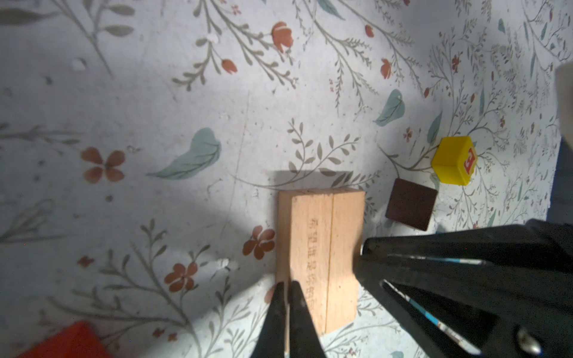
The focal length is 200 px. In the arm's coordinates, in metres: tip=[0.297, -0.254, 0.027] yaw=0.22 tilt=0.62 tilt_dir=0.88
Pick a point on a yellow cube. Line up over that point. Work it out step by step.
Yellow cube: pixel (454, 160)
Where the gripper would land: (270, 278)
Gap right in the image ≈ 0.153 m
Gap up in the image ≈ 0.058 m
Image right, in the arm's axes = (cos(yaw), sin(yaw)) = (cos(0.22), sin(0.22)) = (0.976, 0.218)
Image up, in the arm's axes = (-sin(yaw), cos(yaw)) = (-0.218, 0.976)
Move = gap right × image right + gap up × image up = 0.153 × (0.976, 0.218) + 0.058 × (-0.218, 0.976) = (0.137, 0.090) m
New position = tip + move = (0.297, -0.254) + (0.137, 0.090) = (0.434, -0.164) m
Distance to move = √(0.137² + 0.090²) = 0.164 m
Lined up before the move (within 0.02 m)? 0.164 ≥ 0.02, so no
